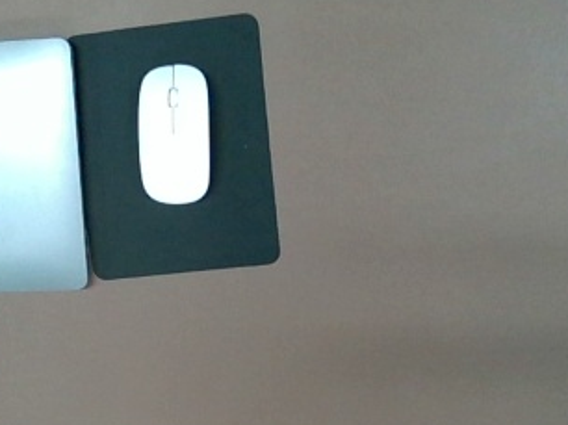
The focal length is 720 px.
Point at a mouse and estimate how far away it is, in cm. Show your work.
Location: (175, 93)
Opposite edges: (173, 64), (173, 205)
Apparent span = 205 - 64 = 141 px
Real span ≈ 11.6 cm
Depth = focal length × real span / apparent span = 720 × 11.6 / 141 = 59.2 cm
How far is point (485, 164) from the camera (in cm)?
59.5
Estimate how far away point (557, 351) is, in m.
0.618
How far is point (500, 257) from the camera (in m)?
0.607
